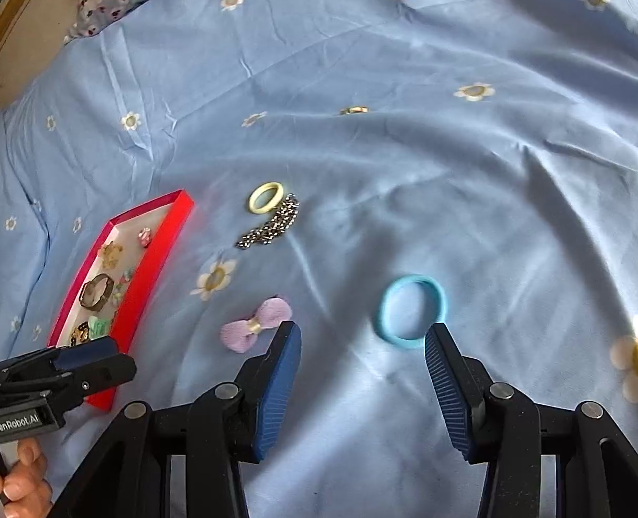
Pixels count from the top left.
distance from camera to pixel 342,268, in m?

0.218

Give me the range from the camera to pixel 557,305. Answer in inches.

5.1

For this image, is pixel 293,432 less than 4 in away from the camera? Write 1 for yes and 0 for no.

0

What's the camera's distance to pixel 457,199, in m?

0.209

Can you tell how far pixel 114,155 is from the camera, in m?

0.613

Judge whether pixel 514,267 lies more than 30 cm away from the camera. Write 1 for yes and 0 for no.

0

